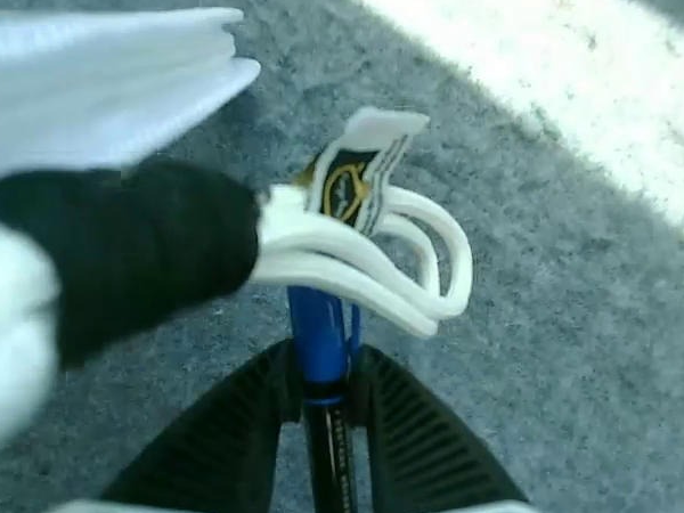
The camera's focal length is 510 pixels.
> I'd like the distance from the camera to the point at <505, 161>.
Seen from the camera, the point at <505, 161> lies at a depth of 186 millimeters.
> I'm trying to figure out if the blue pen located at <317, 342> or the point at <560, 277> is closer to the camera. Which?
Comparing the blue pen located at <317, 342> with the point at <560, 277>, the nearer to the camera is the blue pen located at <317, 342>.
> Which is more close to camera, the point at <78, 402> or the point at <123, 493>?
Of the point at <78, 402> and the point at <123, 493>, the one in front from the camera's view is the point at <123, 493>.
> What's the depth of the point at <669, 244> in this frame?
In this image, the depth of the point at <669, 244> is roughly 184 millimeters.
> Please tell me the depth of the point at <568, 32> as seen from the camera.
Seen from the camera, the point at <568, 32> lies at a depth of 184 millimeters.
